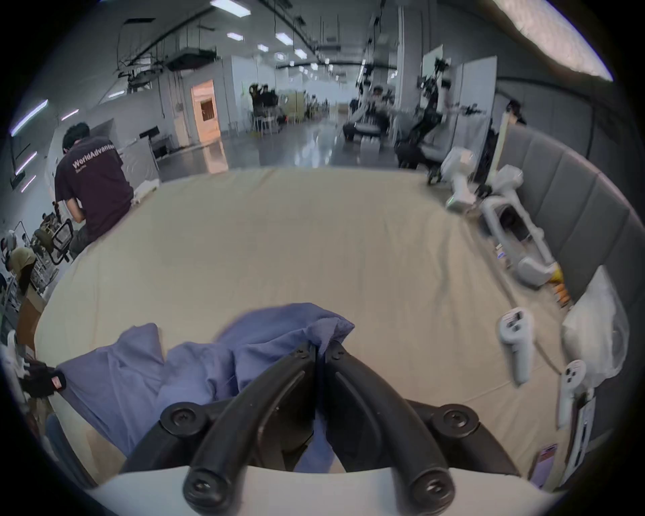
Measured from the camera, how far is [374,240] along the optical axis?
14.86 inches

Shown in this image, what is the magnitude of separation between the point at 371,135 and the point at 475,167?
312.7 cm

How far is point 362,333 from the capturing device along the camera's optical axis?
0.799ft

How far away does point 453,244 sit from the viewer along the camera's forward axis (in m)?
0.370

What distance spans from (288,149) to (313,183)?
300.0 centimetres

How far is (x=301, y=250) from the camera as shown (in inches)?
14.14

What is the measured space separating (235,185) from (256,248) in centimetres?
39.0

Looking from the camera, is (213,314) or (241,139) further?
(241,139)

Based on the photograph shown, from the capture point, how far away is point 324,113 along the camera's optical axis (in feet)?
15.682

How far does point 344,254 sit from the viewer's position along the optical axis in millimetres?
351

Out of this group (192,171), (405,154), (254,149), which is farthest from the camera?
(254,149)

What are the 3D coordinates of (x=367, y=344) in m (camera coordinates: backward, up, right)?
(-0.232, -0.113, 0.058)

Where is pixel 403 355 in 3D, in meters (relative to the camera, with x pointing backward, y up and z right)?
(-0.217, -0.128, 0.107)

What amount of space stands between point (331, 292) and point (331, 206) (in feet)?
0.852

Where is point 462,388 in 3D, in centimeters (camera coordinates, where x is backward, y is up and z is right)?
(-17.1, -17.5, 18.8)

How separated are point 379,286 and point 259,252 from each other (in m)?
0.229

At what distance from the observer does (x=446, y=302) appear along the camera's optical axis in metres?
0.269

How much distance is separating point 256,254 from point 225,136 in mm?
6816

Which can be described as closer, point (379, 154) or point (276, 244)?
point (276, 244)

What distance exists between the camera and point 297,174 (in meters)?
0.653

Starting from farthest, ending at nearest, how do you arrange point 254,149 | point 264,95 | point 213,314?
point 264,95, point 254,149, point 213,314

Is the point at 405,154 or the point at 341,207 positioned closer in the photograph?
the point at 341,207

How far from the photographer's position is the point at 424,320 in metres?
0.249
